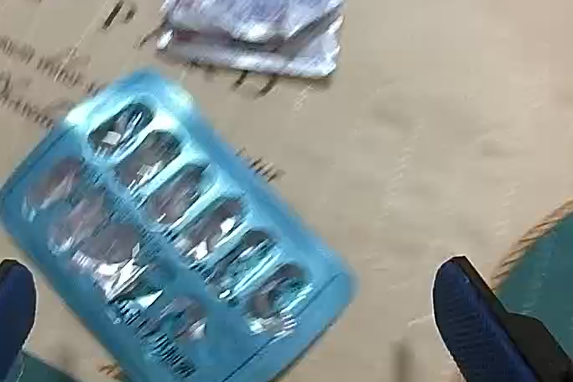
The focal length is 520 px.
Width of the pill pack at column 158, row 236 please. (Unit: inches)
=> About 2.7 inches
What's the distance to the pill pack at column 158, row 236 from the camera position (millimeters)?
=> About 143 millimeters
